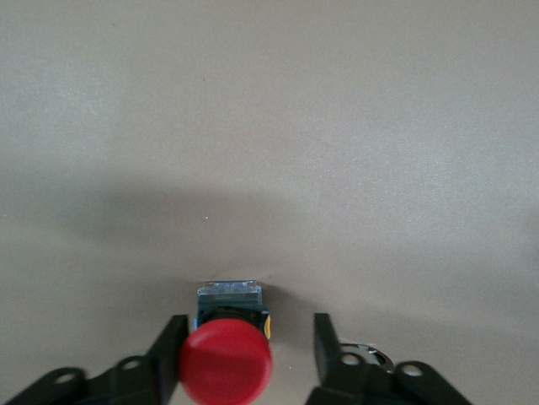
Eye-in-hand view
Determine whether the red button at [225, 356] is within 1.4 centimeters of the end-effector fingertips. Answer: No.
